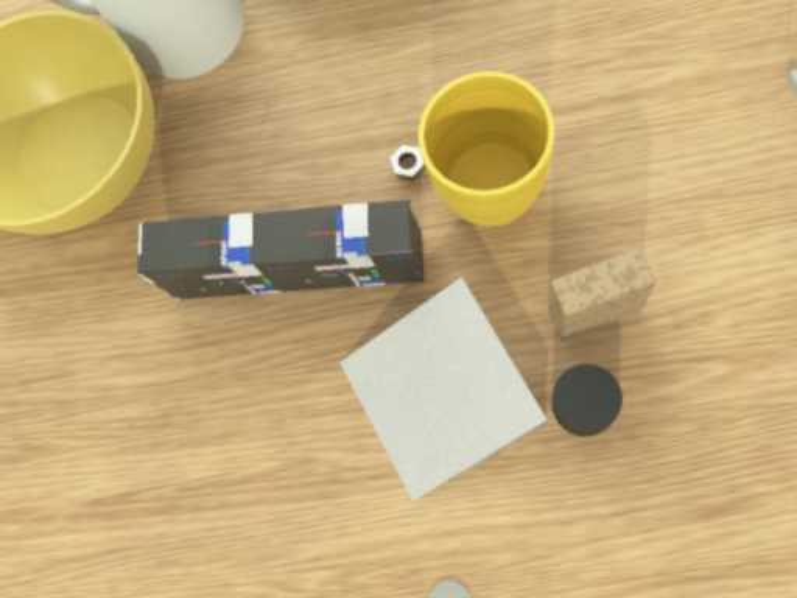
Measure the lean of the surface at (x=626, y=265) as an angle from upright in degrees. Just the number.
90

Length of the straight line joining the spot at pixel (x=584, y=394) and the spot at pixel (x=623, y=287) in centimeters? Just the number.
6

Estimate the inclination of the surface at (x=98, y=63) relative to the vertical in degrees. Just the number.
29

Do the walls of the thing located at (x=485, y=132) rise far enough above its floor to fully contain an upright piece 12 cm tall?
nope

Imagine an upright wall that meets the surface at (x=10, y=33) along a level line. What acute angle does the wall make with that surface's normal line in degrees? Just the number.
85

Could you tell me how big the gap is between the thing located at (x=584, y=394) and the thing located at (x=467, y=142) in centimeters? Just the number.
8

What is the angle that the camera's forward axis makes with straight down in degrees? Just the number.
17

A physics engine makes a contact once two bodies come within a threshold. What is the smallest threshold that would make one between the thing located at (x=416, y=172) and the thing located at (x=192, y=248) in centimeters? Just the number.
3

